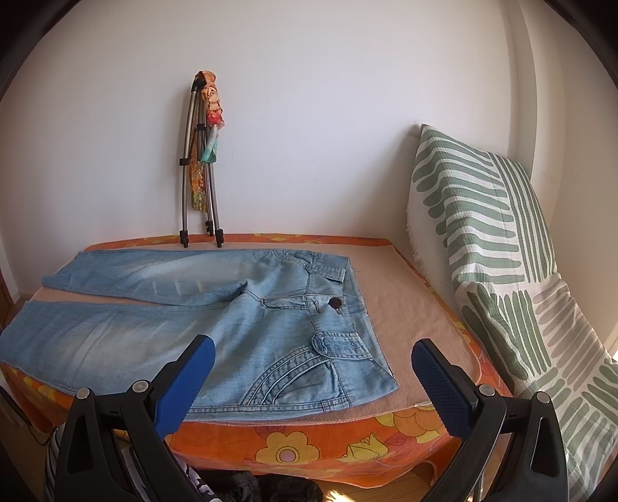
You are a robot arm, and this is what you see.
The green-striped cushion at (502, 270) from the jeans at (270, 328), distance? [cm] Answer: Approximately 61.4 centimeters
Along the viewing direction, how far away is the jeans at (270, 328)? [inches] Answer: Approximately 14.1 inches
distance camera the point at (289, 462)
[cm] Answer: Approximately 20.9 centimeters
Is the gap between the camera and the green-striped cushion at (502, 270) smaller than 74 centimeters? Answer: Yep
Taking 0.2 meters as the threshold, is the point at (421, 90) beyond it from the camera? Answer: Yep
